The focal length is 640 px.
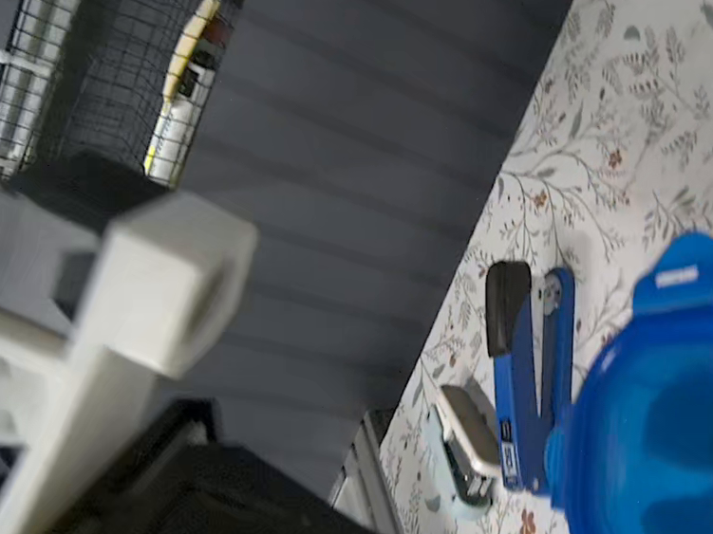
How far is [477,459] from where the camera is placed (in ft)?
1.526

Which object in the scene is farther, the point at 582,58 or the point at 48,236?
the point at 582,58

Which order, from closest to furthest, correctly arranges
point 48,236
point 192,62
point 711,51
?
point 48,236 → point 711,51 → point 192,62

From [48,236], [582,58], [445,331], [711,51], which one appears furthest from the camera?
[445,331]

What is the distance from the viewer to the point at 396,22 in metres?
0.594

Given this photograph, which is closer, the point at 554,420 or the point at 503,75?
the point at 554,420

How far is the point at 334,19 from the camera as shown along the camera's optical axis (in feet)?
1.923

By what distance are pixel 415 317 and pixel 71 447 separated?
0.571 metres

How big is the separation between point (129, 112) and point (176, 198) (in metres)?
0.442

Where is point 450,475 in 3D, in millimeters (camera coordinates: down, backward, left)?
(149, -495, -75)

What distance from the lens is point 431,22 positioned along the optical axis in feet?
1.965

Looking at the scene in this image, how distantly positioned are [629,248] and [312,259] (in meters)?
0.349

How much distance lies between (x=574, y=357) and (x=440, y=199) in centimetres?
27.9

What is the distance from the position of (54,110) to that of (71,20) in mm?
66

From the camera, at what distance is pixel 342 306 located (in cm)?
69.9

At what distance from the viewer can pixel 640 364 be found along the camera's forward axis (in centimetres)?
18.0

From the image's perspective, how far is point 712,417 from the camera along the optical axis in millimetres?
153

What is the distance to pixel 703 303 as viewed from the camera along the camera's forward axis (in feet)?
0.551

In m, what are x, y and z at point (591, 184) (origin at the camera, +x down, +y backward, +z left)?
(-0.059, -0.460, -0.179)

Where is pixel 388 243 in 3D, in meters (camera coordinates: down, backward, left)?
(-0.024, -0.681, -0.039)

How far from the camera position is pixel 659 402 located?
0.563 ft

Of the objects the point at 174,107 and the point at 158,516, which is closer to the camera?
the point at 158,516

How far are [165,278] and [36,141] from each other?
47.5 cm
